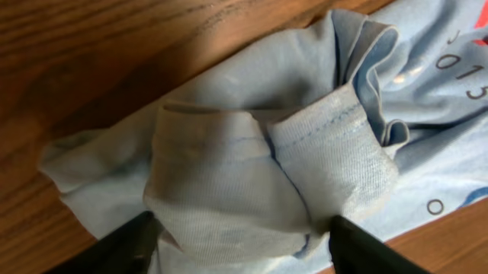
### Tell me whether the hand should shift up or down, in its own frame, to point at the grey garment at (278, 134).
Up

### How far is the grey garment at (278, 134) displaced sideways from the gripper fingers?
Right by 14 millimeters

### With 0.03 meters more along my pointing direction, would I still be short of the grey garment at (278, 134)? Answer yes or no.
No

